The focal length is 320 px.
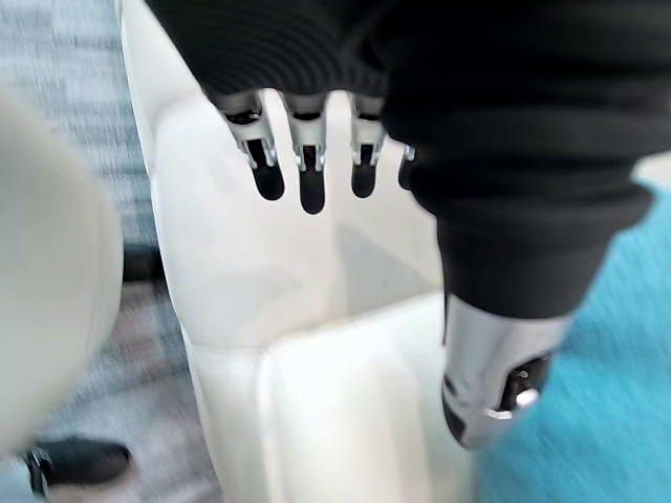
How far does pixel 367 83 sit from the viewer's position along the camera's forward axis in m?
0.067

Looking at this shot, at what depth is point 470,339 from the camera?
7.4 centimetres

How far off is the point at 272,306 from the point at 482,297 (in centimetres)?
19.6

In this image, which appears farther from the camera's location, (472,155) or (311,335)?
(311,335)

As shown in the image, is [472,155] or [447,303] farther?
[447,303]

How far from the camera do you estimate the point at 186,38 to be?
64 mm

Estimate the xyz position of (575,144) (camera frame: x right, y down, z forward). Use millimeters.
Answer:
(34, -17, 47)

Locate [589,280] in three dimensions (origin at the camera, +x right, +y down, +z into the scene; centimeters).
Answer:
(4.7, 0.4, 6.0)

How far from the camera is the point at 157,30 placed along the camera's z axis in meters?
0.256

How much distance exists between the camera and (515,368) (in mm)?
72

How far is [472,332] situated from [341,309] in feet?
0.649

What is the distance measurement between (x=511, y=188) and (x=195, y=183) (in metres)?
0.247

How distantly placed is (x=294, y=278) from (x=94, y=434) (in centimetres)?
47.6

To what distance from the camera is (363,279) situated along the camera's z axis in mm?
280

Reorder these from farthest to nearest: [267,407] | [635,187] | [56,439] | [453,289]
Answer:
1. [56,439]
2. [267,407]
3. [453,289]
4. [635,187]

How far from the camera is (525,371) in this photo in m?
0.072

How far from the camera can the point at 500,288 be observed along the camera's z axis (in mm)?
63

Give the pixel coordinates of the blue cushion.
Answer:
(602, 418)
